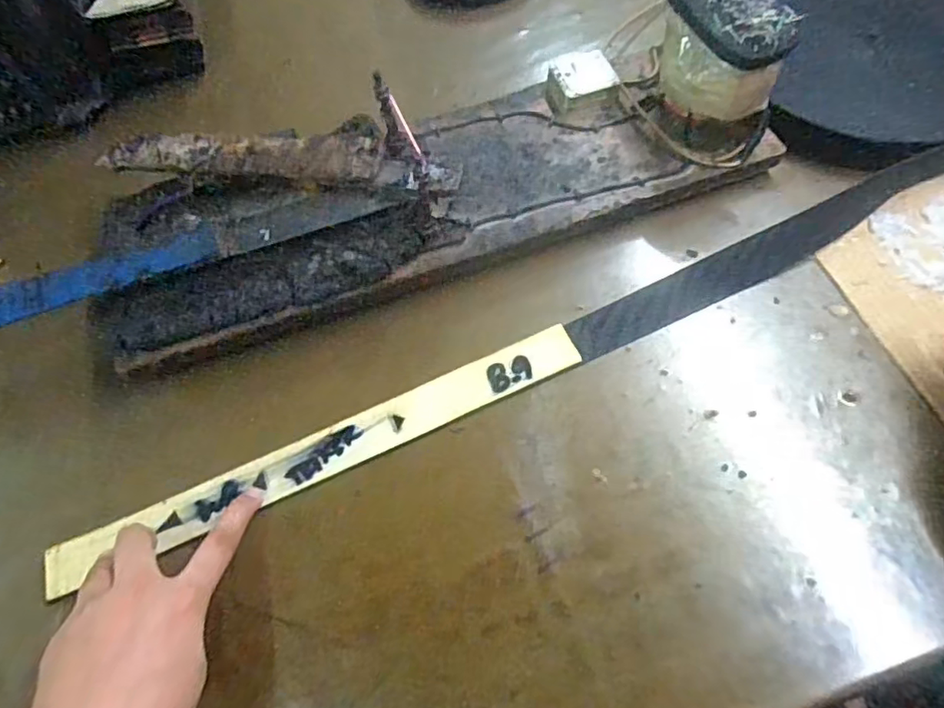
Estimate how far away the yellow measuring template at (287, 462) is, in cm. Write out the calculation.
Endpoints: (43, 580), (574, 343)
Physical size ≈ 37.7 cm
Size in pixels = √((574 - 43)² + (580 - 343)²) = 581 px
Focal length ≈ 600 px
Depth = focal length × physical size / size in pixels = 600 × 37.7 / 581 = 38.9 cm
